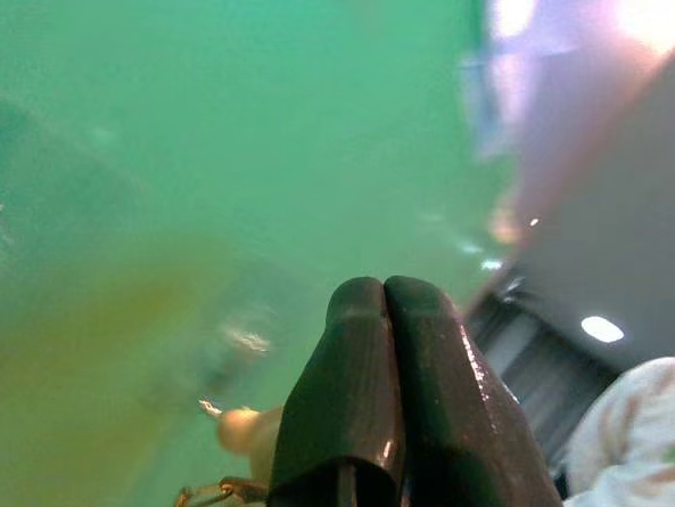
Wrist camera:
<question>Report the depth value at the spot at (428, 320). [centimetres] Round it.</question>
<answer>Close to 7 centimetres.</answer>
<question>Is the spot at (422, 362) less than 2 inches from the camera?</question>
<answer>no</answer>
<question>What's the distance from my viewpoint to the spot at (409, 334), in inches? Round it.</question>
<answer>Looks like 3 inches.</answer>
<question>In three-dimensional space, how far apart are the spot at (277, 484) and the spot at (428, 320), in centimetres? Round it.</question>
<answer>Close to 3 centimetres.</answer>
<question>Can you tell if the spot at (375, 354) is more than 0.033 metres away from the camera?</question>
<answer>yes</answer>
